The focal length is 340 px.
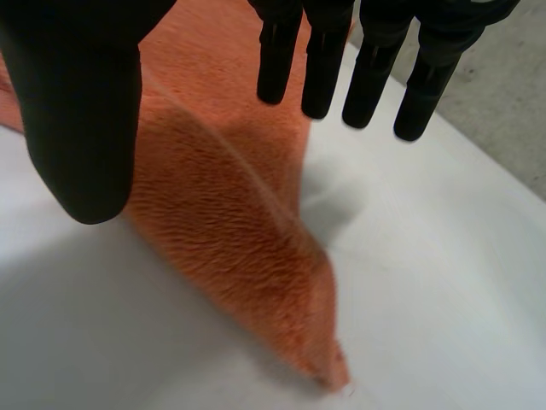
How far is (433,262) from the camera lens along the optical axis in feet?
0.881

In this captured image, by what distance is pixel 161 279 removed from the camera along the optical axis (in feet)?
0.564

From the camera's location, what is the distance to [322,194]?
0.263m

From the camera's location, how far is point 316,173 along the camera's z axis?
0.898 feet

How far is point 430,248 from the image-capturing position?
27.8 cm

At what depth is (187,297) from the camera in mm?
172

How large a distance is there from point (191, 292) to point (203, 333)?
0.022 metres

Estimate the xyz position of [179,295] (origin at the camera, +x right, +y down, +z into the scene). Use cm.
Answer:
(-4.6, 4.8, 17.1)

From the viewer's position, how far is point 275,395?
0.161 metres

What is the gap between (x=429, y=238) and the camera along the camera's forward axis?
287mm

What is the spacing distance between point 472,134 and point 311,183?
38.2 cm

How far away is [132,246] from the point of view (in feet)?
0.579

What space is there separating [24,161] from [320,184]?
0.194 m

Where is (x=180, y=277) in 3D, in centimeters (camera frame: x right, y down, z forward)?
(-4.7, 4.0, 17.7)

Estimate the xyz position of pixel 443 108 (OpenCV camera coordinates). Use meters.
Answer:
(0.270, -0.147, 0.520)
